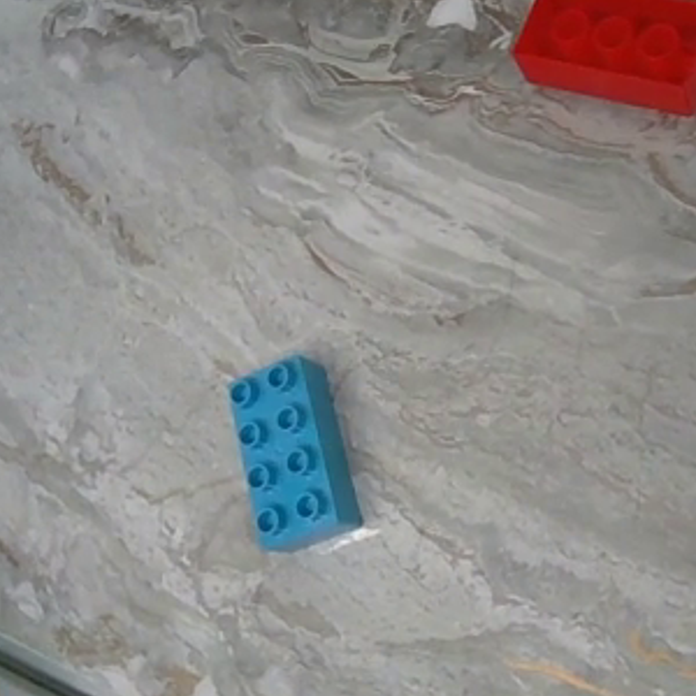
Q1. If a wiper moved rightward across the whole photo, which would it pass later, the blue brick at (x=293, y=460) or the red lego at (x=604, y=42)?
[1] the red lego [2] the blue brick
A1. 1

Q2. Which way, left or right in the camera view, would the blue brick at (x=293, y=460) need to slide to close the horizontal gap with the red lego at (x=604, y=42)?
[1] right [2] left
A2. 1

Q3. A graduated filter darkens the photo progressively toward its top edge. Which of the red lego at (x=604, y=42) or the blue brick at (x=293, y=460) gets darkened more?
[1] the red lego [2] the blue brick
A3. 1

